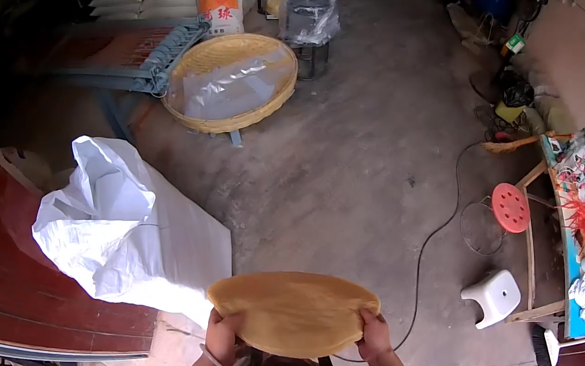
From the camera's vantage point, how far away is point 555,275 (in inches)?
54.98

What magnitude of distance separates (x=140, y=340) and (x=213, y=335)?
104.6cm

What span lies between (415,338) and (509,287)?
60.0 centimetres

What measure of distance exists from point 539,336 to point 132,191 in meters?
2.189

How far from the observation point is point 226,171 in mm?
1682

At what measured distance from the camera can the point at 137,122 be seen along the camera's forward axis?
177.9cm

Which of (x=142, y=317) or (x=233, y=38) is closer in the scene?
(x=142, y=317)

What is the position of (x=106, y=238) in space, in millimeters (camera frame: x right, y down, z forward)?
(-407, 118, 520)

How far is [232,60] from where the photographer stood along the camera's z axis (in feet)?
5.427

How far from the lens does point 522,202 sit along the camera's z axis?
126.2 centimetres

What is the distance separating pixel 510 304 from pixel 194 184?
6.296ft

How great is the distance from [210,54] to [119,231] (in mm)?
1472

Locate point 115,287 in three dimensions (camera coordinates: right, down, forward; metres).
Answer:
(-0.467, 0.268, 0.608)

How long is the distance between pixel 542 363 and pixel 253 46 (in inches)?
114.82

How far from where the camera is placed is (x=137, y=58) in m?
1.339

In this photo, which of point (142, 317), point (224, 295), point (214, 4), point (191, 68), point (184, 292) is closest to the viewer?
point (224, 295)

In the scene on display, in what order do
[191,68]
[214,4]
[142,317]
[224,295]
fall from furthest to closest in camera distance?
[214,4]
[191,68]
[142,317]
[224,295]

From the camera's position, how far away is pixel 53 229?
470 mm

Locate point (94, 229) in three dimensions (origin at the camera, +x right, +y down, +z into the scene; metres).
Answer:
(-0.430, 0.098, 0.503)

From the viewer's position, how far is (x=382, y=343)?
0.423 m

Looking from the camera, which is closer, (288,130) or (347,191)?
(347,191)

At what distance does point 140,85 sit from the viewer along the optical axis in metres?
1.204

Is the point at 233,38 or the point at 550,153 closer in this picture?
the point at 550,153
